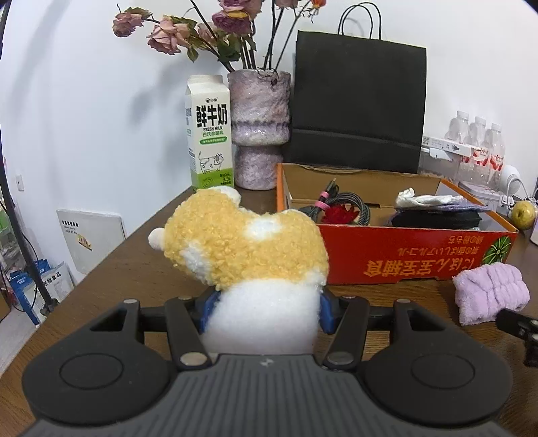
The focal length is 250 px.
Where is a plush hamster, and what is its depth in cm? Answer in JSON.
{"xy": [268, 264], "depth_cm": 11.6}
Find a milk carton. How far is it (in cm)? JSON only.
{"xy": [206, 96], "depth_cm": 39.1}
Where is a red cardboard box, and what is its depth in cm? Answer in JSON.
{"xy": [378, 252], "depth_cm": 22.2}
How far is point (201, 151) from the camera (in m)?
0.430
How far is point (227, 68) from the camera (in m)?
0.409
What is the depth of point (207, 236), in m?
0.125
